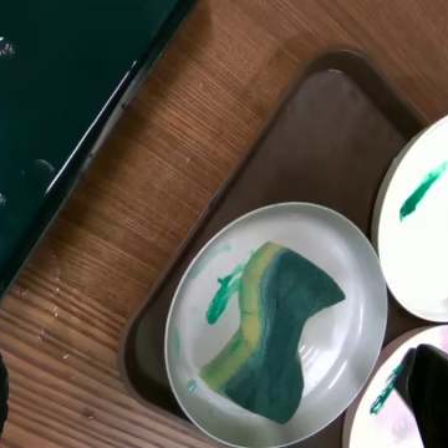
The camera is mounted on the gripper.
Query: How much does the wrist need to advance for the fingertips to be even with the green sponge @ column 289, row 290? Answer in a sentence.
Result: In the pointing direction, the distance still to close between the jaws and the green sponge is 0.181 m.
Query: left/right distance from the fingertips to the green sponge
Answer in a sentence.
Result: With respect to the gripper tips, the lateral displacement of the green sponge is 0.061 m right.
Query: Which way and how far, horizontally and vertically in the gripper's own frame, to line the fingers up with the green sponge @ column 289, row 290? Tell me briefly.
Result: The gripper should go 0.061 m right and 0.106 m down.
